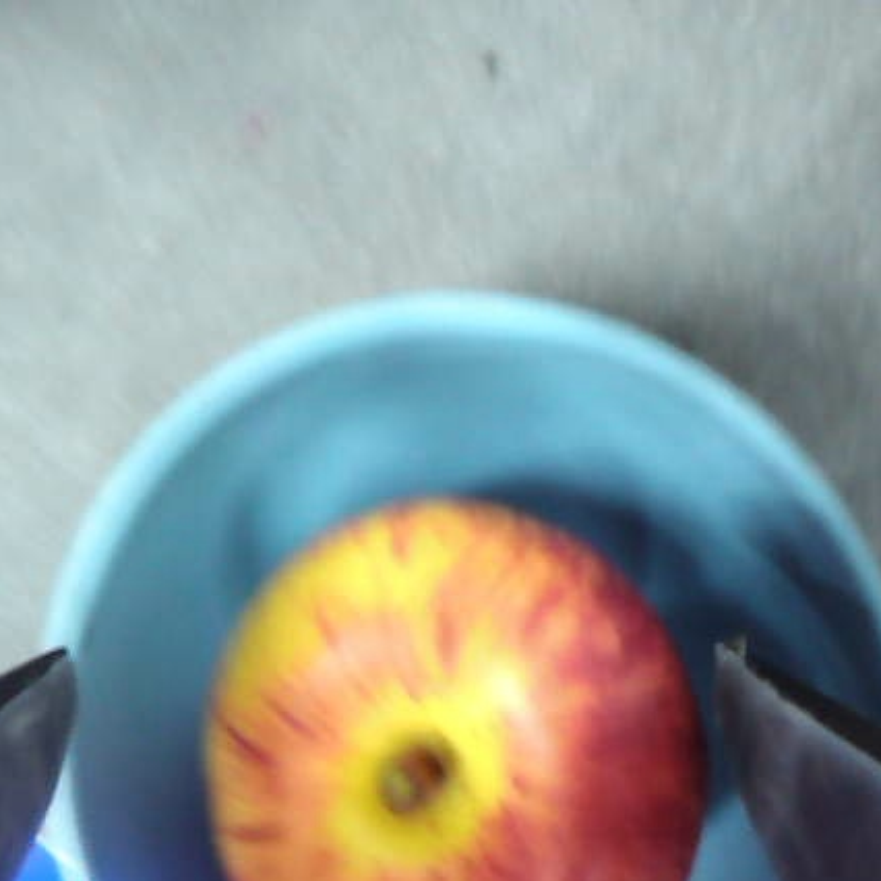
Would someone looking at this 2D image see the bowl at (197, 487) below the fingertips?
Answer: no
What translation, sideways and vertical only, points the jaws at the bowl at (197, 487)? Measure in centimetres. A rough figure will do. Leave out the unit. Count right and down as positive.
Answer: [-3, -2]
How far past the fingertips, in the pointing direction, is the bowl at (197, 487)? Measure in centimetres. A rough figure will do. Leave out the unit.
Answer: 2
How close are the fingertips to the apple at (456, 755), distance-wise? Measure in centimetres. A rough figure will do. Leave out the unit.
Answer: 2
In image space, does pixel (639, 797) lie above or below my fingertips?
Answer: below
